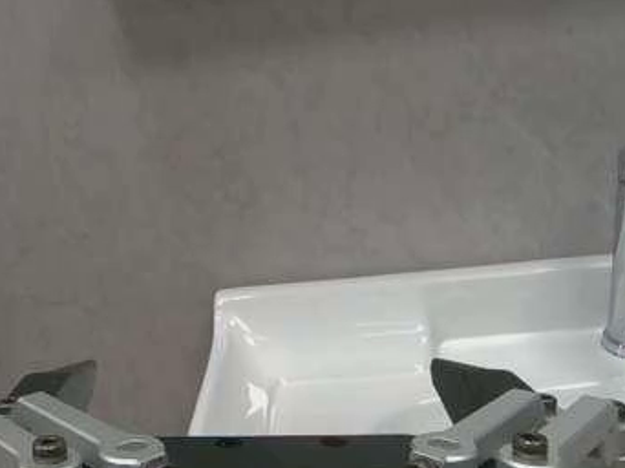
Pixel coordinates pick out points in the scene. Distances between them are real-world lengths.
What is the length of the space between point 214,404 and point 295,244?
0.204 meters

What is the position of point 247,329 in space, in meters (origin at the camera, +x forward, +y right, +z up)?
(0.725, -0.067, -0.096)

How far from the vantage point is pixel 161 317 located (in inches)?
30.38

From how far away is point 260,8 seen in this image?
67.0 cm

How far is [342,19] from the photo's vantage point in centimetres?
67.5

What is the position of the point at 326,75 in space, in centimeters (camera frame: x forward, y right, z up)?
(69.1, 1.2, 15.1)

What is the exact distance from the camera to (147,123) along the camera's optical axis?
0.703m

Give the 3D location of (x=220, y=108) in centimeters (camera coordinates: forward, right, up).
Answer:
(70.0, -9.2, 12.3)

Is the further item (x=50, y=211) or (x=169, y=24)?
(x=50, y=211)

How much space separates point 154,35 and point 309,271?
28.4cm

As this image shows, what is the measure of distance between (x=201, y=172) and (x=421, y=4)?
0.865 ft

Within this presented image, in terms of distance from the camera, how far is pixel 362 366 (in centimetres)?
70.2

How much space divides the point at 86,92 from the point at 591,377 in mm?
543

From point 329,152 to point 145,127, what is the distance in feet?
0.608

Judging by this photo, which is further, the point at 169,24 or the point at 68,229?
the point at 68,229

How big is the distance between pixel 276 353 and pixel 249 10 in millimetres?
334

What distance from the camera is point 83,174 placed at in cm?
71.9

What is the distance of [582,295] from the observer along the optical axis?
29.08 inches

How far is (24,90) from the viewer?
0.691m

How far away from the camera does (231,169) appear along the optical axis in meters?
0.719
